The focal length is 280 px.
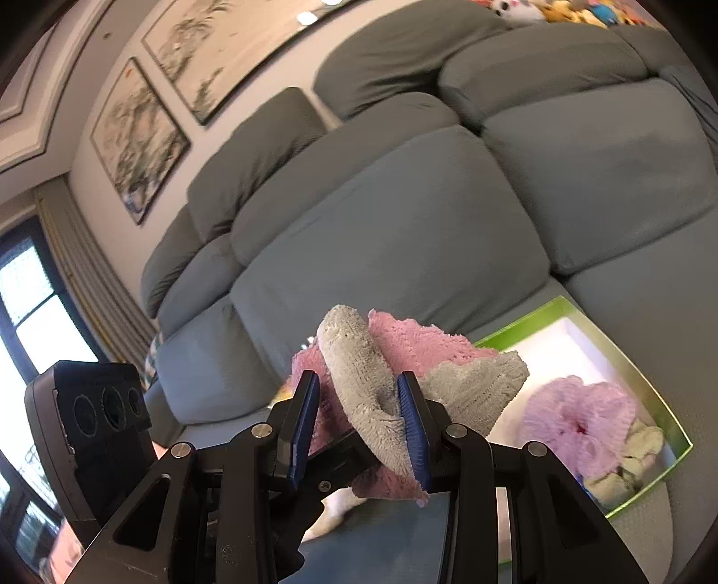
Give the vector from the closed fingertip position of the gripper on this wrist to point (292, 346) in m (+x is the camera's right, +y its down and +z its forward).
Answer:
(-0.142, 0.053, 0.478)

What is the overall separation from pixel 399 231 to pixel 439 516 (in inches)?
16.62

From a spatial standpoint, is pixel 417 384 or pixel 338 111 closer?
pixel 417 384

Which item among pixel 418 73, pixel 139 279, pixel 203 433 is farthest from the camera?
pixel 139 279

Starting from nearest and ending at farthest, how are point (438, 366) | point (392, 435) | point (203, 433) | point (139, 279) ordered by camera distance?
point (392, 435) < point (438, 366) < point (203, 433) < point (139, 279)

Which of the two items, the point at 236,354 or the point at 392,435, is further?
the point at 236,354

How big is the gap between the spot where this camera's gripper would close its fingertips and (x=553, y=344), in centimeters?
32.7

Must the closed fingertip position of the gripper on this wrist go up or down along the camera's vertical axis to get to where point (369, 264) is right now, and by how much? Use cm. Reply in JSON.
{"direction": "up", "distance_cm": 11.0}

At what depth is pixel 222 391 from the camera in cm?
71.4

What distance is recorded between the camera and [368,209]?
0.472 metres

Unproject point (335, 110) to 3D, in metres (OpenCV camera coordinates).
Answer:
(-0.053, -0.524, 0.607)

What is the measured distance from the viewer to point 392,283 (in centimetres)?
47.4

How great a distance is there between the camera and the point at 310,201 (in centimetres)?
60.9

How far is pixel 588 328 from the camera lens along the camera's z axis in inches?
9.27

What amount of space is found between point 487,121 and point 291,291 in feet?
1.785

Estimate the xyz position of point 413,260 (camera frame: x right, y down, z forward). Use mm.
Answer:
(96, -76, 453)

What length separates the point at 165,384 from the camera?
89.5 cm

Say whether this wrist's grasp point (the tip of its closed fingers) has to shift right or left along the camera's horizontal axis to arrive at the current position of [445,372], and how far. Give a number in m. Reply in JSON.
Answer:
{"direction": "right", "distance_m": 0.039}

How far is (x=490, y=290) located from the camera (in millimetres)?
435

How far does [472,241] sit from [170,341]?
104.8 cm

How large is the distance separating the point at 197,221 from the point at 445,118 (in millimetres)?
819

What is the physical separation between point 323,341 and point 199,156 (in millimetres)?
1141

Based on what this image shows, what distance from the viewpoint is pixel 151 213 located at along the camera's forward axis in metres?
1.031

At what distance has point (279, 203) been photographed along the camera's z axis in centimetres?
65.4

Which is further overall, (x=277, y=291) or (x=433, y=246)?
(x=277, y=291)

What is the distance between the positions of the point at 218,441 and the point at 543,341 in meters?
0.844

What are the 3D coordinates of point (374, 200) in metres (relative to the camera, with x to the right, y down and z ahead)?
(0.033, -0.187, 0.465)
